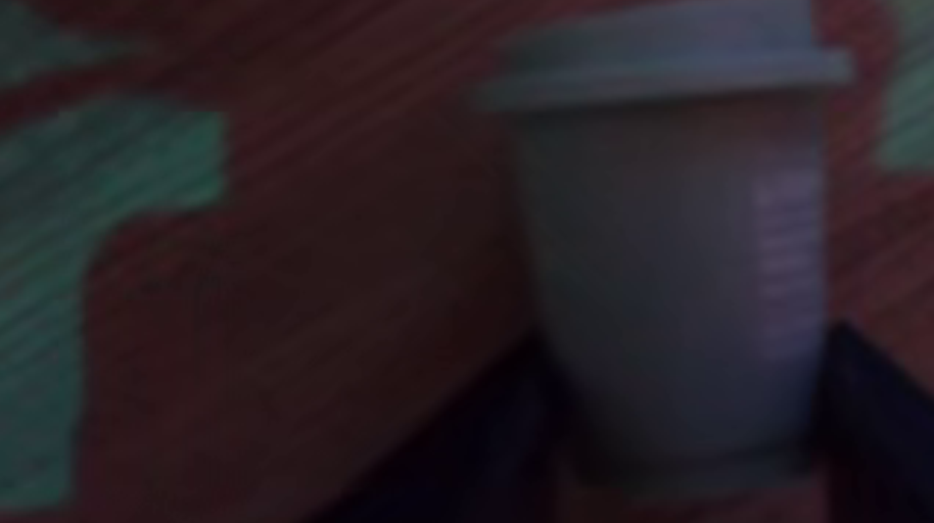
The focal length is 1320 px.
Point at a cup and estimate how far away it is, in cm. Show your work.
Position in the image: (671, 116)
Edges: (649, 7), (745, 488)
Size in the image = √((745 - 649)² + (488 - 7)²) = 490 px
True size ≈ 4.2 cm
Depth = focal length × true size / size in the image = 1320 × 4.2 / 490 = 11.3 cm
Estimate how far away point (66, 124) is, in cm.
14.6
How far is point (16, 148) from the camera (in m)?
0.145
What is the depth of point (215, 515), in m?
0.140
